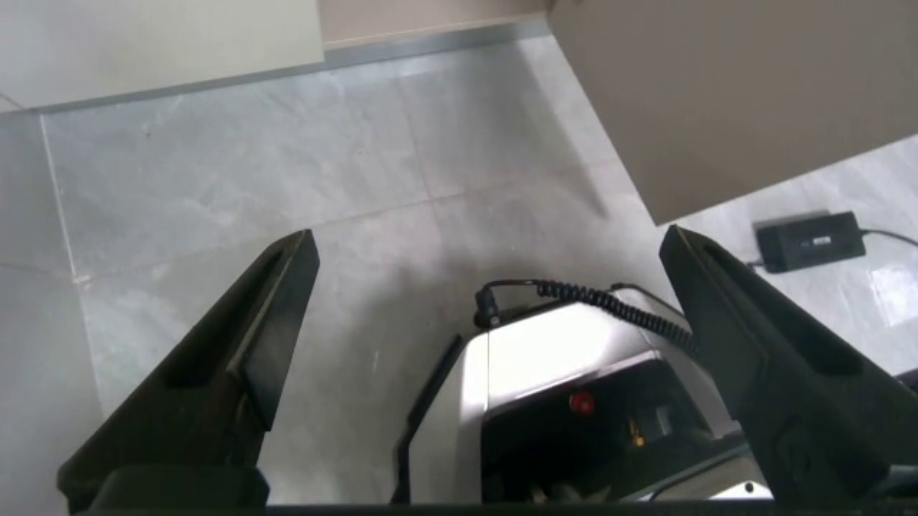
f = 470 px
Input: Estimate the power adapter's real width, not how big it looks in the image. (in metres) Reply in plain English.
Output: The power adapter is approximately 0.089 m in width.
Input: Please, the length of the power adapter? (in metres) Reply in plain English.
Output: Taking its longest dimension, the power adapter measures about 0.209 m.
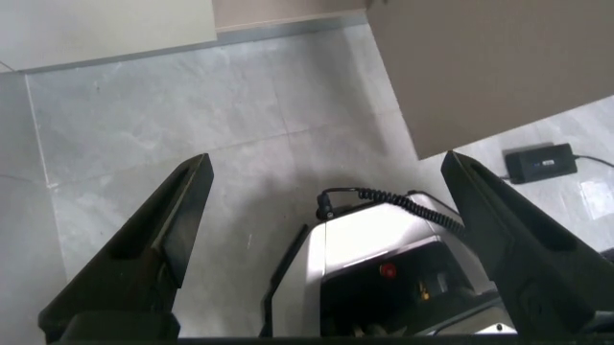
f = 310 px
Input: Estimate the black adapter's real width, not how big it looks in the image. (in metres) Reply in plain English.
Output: The black adapter is approximately 0.084 m in width.
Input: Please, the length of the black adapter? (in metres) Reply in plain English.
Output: Taking its longest dimension, the black adapter measures about 0.203 m.
